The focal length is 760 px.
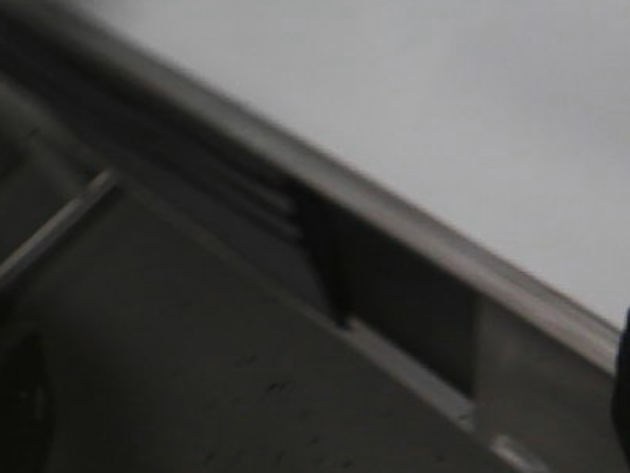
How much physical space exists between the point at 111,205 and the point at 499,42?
1160mm

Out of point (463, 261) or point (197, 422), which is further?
point (197, 422)

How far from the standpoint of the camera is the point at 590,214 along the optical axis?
0.946ft

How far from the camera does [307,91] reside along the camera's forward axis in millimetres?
350

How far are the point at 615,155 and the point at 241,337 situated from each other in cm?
99.0

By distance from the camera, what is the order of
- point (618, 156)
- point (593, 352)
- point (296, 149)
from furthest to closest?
point (296, 149)
point (593, 352)
point (618, 156)

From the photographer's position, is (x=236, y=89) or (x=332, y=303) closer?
(x=236, y=89)

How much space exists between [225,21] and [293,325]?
2.889ft

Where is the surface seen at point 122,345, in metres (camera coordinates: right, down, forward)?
(-0.307, 0.173, 1.261)

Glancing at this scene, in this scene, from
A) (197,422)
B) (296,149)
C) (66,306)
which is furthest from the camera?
(66,306)

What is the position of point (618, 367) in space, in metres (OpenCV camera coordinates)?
(0.046, 0.020, 0.119)

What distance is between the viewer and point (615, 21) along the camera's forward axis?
0.852ft

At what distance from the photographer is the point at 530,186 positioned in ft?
0.982

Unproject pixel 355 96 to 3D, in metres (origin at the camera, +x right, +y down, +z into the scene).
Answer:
(0.018, -0.062, 0.335)

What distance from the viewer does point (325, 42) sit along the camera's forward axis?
1.099 feet

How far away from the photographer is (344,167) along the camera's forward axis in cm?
35.1

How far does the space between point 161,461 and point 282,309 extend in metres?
0.277

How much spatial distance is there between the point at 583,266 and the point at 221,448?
0.931m

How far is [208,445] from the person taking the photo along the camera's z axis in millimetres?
1154

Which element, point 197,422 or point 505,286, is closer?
point 505,286

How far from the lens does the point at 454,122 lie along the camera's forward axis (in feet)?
1.018

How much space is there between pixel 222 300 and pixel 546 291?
0.983m

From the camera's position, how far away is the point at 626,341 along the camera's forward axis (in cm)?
11.5
